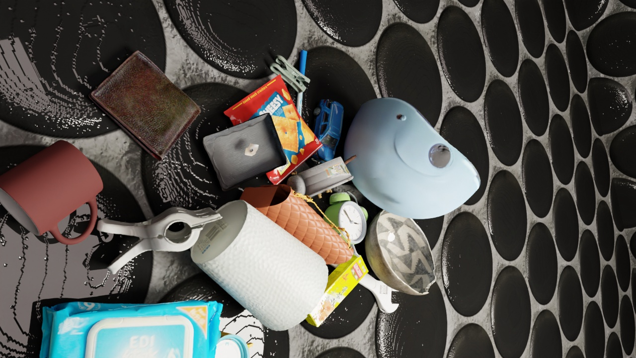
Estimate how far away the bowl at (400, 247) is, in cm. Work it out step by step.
Opposite edges: (400, 216), (400, 292)
Physical span ≈ 15.0 cm
Span in the image = 292 - 216 = 76 px
Focal length ≈ 460 px
Distance from the camera = focal length × physical span / span in the image = 460 × 15.0 / 76 = 90.8 cm
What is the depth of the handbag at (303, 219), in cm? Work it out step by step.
Opposite edges: (248, 187), (347, 261)
Physical span ≈ 19.4 cm
Span in the image = √((347 - 248)² + (261 - 187)²) = 124 px
Distance from the camera = focal length × physical span / span in the image = 460 × 19.4 / 124 = 72.0 cm
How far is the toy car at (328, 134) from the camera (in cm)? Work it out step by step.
Opposite edges: (328, 99), (326, 161)
Physical span ≈ 11.4 cm
Span in the image = √((328 - 326)² + (161 - 99)²) = 62 px
Distance from the camera = focal length × physical span / span in the image = 460 × 11.4 / 62 = 84.6 cm
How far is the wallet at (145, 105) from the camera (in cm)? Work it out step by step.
Opposite edges: (112, 72), (180, 136)
Physical span ≈ 12.6 cm
Span in the image = √((180 - 112)² + (136 - 72)²) = 93 px
Distance from the camera = focal length × physical span / span in the image = 460 × 12.6 / 93 = 62.3 cm
